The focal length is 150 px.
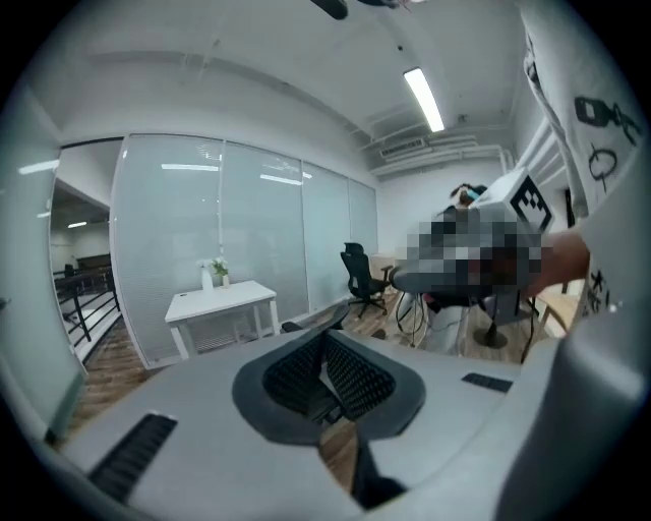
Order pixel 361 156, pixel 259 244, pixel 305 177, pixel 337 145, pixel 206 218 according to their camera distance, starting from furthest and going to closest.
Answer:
pixel 361 156 → pixel 337 145 → pixel 305 177 → pixel 259 244 → pixel 206 218

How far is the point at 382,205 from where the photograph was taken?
3.36 metres

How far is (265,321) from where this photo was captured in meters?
1.65

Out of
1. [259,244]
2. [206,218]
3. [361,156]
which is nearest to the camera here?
[206,218]

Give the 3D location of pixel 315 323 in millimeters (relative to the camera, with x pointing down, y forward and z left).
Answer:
(891, 2032, 149)

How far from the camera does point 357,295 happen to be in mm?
2100

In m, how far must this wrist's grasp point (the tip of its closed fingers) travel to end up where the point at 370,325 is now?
2.03

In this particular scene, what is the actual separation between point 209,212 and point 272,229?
0.70 m

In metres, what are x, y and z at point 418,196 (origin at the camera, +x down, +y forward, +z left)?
(-1.313, 2.829, -1.939)

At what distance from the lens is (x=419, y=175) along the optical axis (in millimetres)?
2766

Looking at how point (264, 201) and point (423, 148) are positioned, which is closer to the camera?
point (264, 201)

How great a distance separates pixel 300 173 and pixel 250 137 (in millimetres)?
777

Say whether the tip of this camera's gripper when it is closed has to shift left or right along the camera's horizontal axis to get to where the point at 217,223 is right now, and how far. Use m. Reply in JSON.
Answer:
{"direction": "left", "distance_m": 1.076}

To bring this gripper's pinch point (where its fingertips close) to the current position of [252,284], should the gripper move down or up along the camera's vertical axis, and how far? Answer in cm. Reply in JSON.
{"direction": "down", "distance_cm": 19.2}

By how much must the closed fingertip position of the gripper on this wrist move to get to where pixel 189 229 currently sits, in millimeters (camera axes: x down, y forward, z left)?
(-324, 1006, 1257)

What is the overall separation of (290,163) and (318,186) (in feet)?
1.78

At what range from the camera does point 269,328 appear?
168.5cm

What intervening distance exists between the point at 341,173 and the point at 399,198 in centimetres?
151.4

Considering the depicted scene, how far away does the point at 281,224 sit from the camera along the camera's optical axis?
179.8 cm

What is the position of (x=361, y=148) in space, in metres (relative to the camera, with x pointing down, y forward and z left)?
(-2.303, 2.737, -0.725)

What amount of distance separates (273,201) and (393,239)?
8.671 ft

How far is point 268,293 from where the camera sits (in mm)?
1145

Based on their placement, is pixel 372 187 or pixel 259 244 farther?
pixel 372 187

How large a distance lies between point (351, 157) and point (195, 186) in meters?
2.65

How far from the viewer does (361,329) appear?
1.80 meters

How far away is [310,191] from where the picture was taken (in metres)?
2.07

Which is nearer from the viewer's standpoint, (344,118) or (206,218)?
(206,218)
